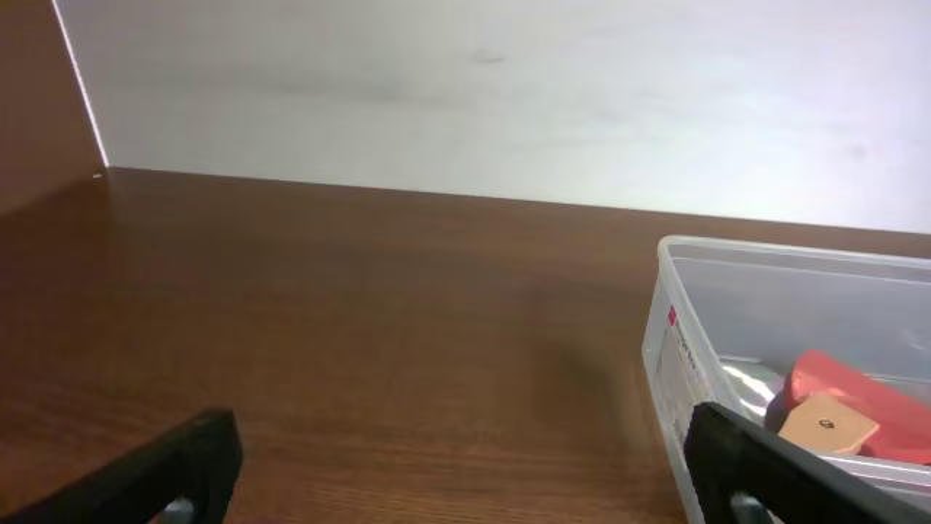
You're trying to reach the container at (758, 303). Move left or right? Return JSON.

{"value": "right"}

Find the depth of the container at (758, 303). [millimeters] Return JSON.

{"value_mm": 345}

